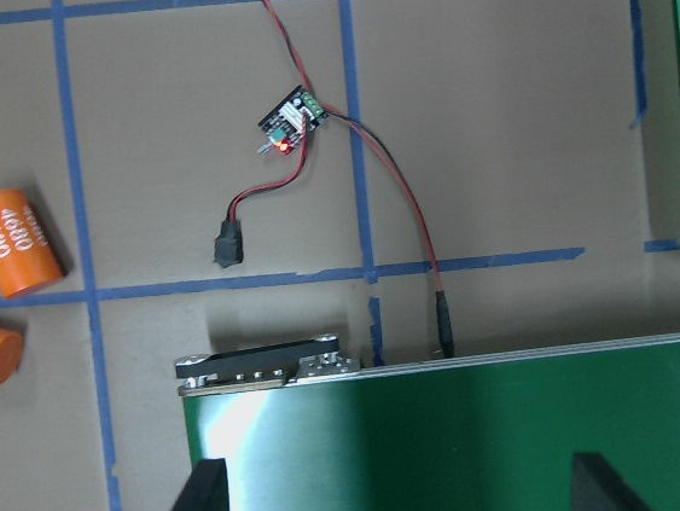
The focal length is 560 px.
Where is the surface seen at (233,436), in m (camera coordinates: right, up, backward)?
(-0.081, -0.138, -0.424)

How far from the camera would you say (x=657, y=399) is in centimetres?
41.1

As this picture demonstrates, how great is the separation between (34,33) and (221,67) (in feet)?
0.559

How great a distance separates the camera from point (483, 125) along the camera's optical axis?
1.622 ft

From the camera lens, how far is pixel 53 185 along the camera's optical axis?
510 mm

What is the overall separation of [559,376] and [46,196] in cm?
46.1

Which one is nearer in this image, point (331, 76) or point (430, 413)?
point (430, 413)

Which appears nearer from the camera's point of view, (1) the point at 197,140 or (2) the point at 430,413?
(2) the point at 430,413

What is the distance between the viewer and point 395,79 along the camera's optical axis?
1.629 feet

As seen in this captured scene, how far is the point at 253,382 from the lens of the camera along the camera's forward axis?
42.8cm

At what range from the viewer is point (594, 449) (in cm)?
40.9

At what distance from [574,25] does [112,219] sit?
0.443m

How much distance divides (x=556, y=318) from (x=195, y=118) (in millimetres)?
366

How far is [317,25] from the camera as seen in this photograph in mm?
499

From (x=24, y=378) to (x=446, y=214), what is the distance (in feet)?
1.342

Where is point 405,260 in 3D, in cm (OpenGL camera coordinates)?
(5.8, -0.4, -49.7)

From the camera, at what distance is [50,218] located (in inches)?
20.12

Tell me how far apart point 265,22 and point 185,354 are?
0.304 metres

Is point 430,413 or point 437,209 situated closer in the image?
point 430,413

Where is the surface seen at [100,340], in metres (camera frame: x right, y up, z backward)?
(-0.216, -0.076, -0.508)

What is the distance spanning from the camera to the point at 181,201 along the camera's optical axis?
0.504 m
